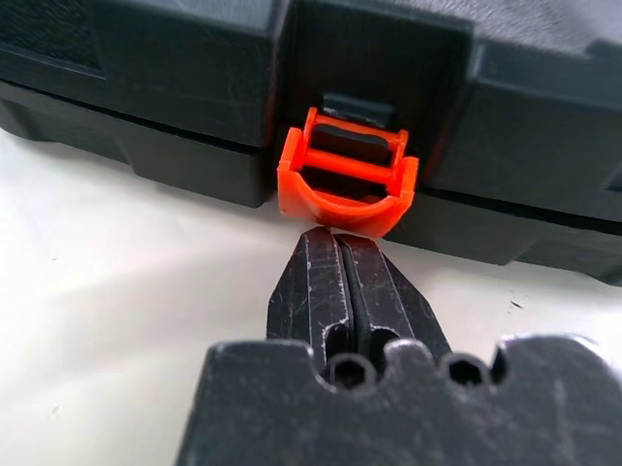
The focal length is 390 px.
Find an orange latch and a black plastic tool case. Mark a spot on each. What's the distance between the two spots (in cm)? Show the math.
Orange latch: pixel (327, 188), depth ≈ 8.7 cm
Black plastic tool case: pixel (187, 91), depth ≈ 7.8 cm
Difference in the image plane ≈ 3.5 cm
Depth difference = 8.7 − 7.8 = 0.9 cm
Distance = √(difference in the image plane² + depth difference²) = √(3.5² + 0.9²) = 3.6 cm
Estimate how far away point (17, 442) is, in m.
0.08
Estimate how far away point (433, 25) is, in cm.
6.7
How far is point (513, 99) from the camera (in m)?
0.07
